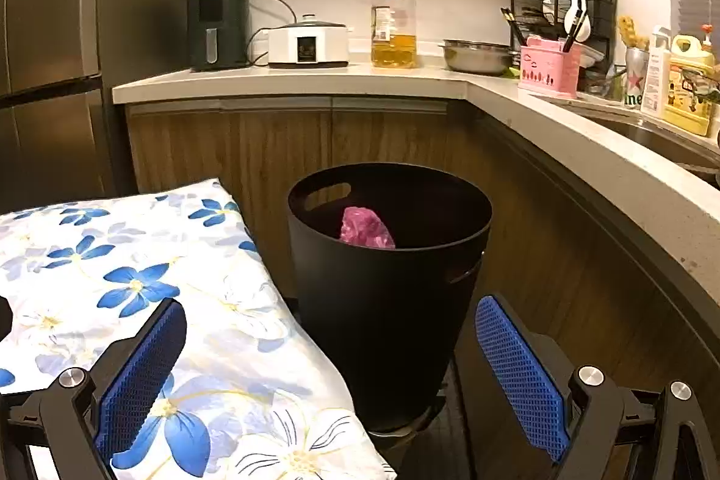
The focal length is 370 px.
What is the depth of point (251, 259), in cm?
43.3
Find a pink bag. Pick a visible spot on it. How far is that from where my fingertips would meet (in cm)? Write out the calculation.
Where the fingertips would meet: pixel (334, 301), depth: about 12.9 cm
Pink bag: pixel (361, 227), depth: about 46.9 cm
Forward = object depth - fingertip depth = 46.9 - 12.9 = 34.0 cm
Right of the fingertips: about 3.7 cm
Down from the fingertips: about 0.0 cm
Straight-line distance = sqrt(forward^2 + right^2 + down^2) = sqrt(34.0^2 + 3.7^2 + 0.0^2) = 34.2 cm
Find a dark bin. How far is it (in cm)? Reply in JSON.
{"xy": [385, 313], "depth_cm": 32.7}
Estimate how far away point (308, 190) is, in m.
0.46
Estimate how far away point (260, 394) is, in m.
0.24
